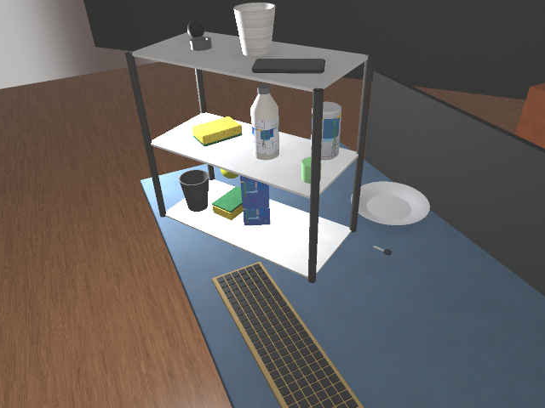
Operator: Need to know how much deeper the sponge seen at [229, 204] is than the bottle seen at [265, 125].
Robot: 0.25 m
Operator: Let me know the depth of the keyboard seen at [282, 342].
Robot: 0.90 m
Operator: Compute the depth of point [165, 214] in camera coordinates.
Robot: 1.29 m
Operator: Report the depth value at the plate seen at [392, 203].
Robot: 1.31 m
